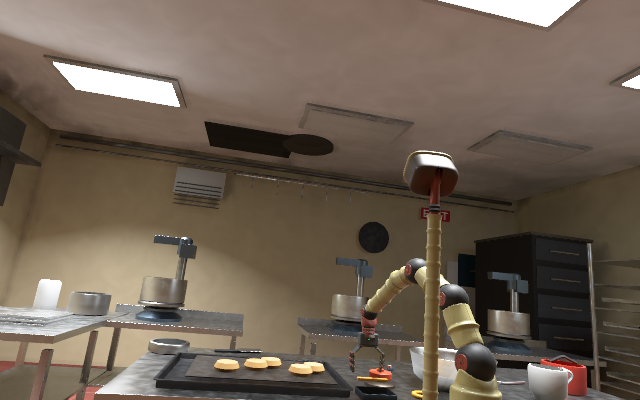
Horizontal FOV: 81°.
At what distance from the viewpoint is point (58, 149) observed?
5.67 meters

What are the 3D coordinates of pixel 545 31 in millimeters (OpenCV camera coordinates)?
(1617, -1208, 2696)

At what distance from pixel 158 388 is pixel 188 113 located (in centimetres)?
383.8

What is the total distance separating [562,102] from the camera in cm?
359.6

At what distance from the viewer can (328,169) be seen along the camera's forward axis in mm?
6360

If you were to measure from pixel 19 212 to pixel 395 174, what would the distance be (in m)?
5.57

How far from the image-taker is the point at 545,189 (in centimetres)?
627.7

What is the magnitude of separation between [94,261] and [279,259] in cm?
268.5

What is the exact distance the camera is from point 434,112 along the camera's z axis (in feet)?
13.25

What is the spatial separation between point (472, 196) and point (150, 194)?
5.47 metres

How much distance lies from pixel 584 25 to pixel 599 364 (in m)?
3.31

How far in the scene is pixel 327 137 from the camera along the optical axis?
500.1 cm

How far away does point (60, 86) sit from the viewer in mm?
4297

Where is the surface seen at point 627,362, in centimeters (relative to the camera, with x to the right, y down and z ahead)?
(288.8, 152.6, 353.1)

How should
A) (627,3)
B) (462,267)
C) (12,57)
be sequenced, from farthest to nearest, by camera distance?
(462,267) → (12,57) → (627,3)

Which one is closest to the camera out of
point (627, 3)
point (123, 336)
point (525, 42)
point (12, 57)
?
point (627, 3)

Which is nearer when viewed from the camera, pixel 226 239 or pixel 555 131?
pixel 555 131

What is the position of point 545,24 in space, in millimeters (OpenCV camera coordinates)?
(1534, -1194, 2559)

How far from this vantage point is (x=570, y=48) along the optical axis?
2.85m

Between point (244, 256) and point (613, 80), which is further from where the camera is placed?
point (244, 256)

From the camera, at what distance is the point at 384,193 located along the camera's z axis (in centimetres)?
640.5

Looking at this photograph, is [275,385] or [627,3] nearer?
[275,385]

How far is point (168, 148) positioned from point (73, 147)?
130.7cm
